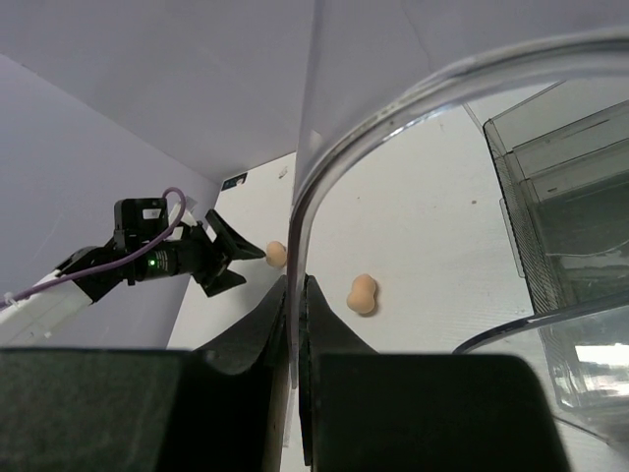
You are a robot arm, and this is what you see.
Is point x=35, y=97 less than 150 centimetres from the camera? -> Yes.
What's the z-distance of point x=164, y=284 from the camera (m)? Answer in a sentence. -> The camera sees point x=164, y=284 at a depth of 0.966 metres.
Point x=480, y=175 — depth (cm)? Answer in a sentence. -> From the lens, point x=480, y=175 is about 51.6 centimetres away.
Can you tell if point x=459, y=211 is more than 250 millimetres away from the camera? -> Yes.
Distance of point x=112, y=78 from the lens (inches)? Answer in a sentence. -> Point x=112, y=78 appears at a camera distance of 30.8 inches.
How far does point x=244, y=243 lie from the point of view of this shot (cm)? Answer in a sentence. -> The depth of point x=244, y=243 is 65.9 centimetres.
